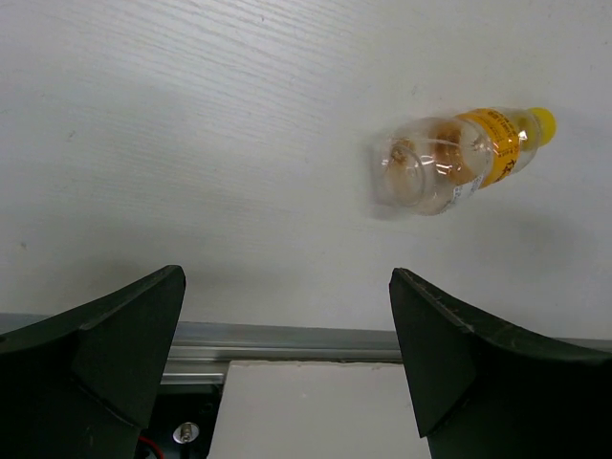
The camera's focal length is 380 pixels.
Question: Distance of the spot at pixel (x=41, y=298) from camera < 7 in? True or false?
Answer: false

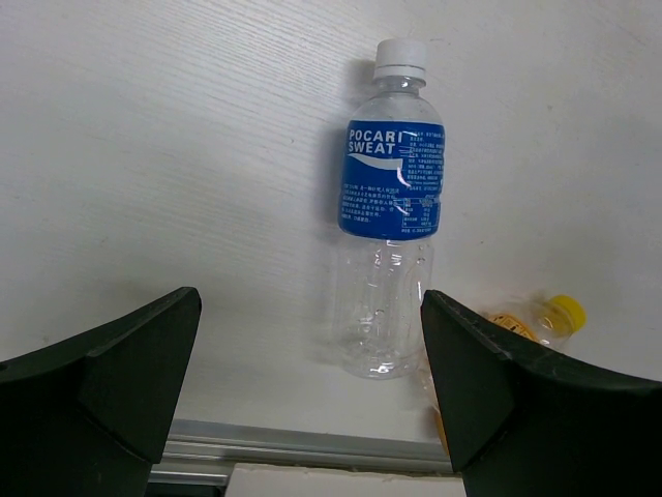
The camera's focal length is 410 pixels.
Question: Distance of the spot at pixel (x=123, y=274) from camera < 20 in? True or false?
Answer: true

